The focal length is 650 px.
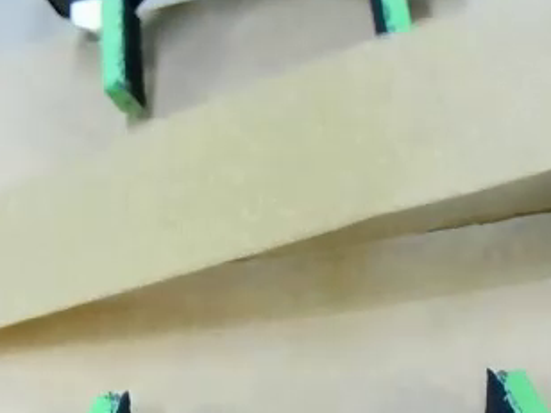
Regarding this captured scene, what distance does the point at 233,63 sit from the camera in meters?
0.228

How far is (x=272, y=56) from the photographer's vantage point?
22.5cm

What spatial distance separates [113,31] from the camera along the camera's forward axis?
21.6 centimetres

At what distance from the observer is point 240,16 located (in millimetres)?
241
